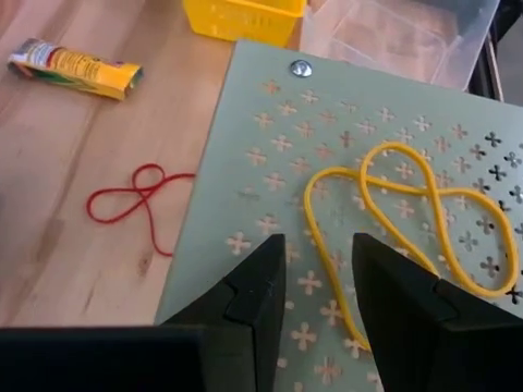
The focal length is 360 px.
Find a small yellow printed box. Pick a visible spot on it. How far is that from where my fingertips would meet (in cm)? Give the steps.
Where the fingertips would meet: at (327, 254), depth: about 10.9 cm
Small yellow printed box: at (46, 61), depth: about 27.9 cm
Forward = object depth - fingertip depth = 27.9 - 10.9 = 17.0 cm
Right of the fingertips: about -20.6 cm
Down from the fingertips: about -12.3 cm
Straight-line distance = sqrt(forward^2 + right^2 + down^2) = sqrt(17.0^2 + (-20.6)^2 + (-12.3)^2) = 29.4 cm
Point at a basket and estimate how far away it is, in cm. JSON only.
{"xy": [258, 21], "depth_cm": 31.4}
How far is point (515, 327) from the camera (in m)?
0.043
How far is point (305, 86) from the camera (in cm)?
14.1
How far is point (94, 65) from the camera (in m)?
0.283
